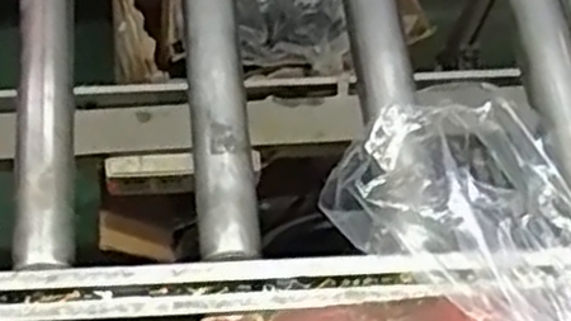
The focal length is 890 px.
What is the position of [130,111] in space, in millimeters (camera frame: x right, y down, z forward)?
(-179, -57, 1018)

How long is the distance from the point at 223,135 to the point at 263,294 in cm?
14.9

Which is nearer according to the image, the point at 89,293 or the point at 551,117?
the point at 89,293

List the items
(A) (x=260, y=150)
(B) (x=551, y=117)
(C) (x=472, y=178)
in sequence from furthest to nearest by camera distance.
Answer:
(A) (x=260, y=150)
(B) (x=551, y=117)
(C) (x=472, y=178)

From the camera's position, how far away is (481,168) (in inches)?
24.85

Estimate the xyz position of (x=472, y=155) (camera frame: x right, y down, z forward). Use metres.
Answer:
(0.127, -0.003, 0.630)

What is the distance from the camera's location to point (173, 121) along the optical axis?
39.79 inches

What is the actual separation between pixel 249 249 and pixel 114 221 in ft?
1.378

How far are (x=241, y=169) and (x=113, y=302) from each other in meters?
0.158

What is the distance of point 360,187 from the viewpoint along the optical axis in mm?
613

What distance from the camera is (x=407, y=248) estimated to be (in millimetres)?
686

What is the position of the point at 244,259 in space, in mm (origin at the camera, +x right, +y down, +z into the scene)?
(-32, 76, 684)

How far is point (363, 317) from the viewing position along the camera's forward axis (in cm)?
63.5

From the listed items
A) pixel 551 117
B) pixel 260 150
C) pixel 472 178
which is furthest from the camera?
pixel 260 150

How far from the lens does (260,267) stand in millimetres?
679

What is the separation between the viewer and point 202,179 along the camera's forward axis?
2.380 feet

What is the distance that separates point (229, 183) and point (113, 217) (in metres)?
0.397

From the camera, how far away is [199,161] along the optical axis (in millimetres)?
738

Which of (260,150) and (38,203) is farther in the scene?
(260,150)

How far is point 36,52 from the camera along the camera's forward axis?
2.465 ft

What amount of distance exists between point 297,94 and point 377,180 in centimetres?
45.9

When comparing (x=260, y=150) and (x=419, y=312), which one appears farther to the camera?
(x=260, y=150)

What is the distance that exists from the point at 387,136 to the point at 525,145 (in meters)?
0.111
